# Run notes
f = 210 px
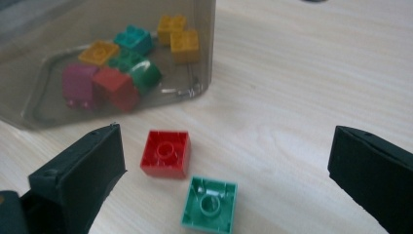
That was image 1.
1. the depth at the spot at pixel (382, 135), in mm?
Seen from the camera, the spot at pixel (382, 135) lies at a depth of 180mm.
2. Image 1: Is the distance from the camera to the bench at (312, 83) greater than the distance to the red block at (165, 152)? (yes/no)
yes
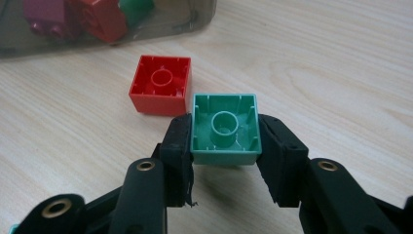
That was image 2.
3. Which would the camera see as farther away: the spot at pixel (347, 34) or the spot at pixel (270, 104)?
Ranking the spot at pixel (347, 34) and the spot at pixel (270, 104) by depth, the farther comes out as the spot at pixel (347, 34).
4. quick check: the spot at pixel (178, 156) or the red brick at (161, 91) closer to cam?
Of the two, the spot at pixel (178, 156) and the red brick at (161, 91), the one nearest the camera is the spot at pixel (178, 156).
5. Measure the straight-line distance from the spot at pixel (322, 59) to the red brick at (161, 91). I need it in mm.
Between the spot at pixel (322, 59) and the red brick at (161, 91), the distance is 129mm.
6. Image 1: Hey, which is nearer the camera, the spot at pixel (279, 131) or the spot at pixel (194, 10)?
Out of the spot at pixel (279, 131) and the spot at pixel (194, 10), closest to the camera is the spot at pixel (194, 10).
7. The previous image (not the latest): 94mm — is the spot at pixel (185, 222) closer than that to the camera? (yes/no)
no
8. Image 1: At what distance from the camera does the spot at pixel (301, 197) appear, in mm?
The camera is separated from the spot at pixel (301, 197) by 156mm.
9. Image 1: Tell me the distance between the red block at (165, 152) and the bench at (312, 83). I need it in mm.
From the red block at (165, 152) to the bench at (312, 83) it is 163mm.
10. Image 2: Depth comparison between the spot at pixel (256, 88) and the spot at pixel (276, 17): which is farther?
Comparing how far the spot at pixel (256, 88) and the spot at pixel (276, 17) are from the camera, the farther is the spot at pixel (276, 17).
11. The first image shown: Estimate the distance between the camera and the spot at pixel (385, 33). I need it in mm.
The picture puts the spot at pixel (385, 33) at a depth of 257mm.
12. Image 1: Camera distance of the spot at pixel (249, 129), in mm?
From where the picture was taken, the spot at pixel (249, 129) is about 191mm away.
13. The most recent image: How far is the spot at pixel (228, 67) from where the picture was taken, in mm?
The spot at pixel (228, 67) is at a depth of 160mm.
